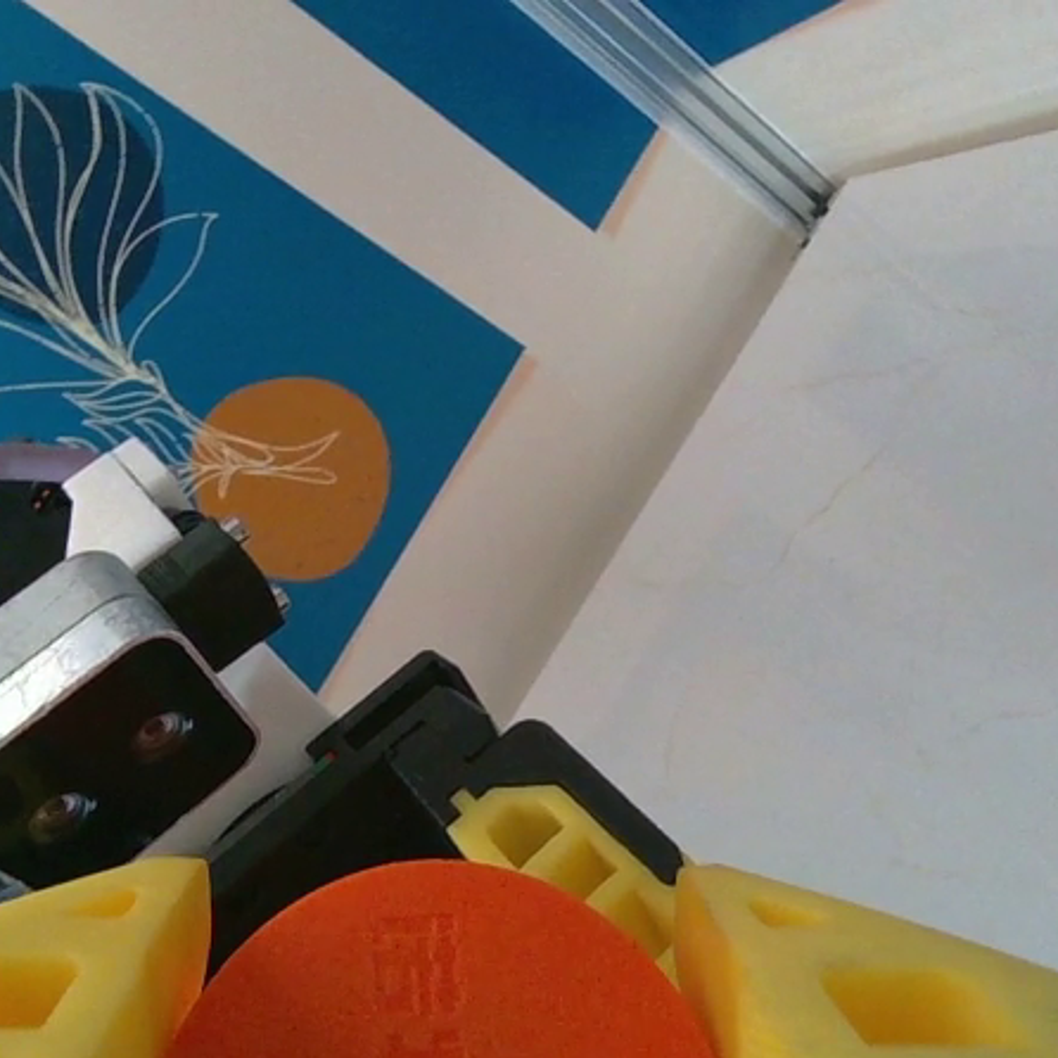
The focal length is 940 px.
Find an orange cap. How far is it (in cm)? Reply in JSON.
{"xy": [425, 997], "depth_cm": 7.7}
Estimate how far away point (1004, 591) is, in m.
0.422
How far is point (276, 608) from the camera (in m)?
0.158
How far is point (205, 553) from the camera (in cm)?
14.6
